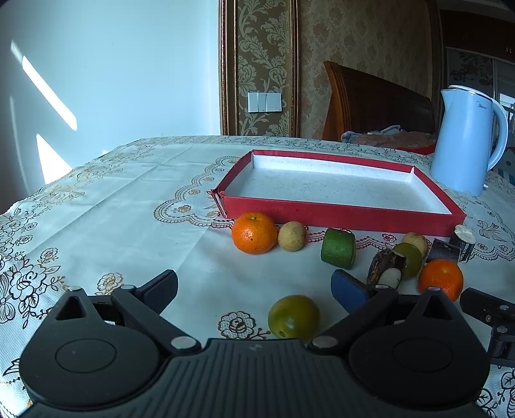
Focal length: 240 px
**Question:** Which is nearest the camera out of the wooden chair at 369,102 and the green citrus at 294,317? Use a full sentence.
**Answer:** Of the green citrus at 294,317 and the wooden chair at 369,102, the one nearer the lens is the green citrus.

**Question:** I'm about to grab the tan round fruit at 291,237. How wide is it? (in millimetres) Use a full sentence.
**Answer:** The width of the tan round fruit at 291,237 is 28 millimetres.

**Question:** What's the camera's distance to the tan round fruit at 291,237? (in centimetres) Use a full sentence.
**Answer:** Along the camera's viewing axis, the tan round fruit at 291,237 is 22.2 centimetres out.

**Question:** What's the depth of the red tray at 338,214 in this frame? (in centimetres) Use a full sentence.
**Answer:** In camera coordinates, the red tray at 338,214 has a depth of 25.0 centimetres.

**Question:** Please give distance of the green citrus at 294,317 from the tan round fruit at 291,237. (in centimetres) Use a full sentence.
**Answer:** The green citrus at 294,317 and the tan round fruit at 291,237 are 9.7 centimetres apart.

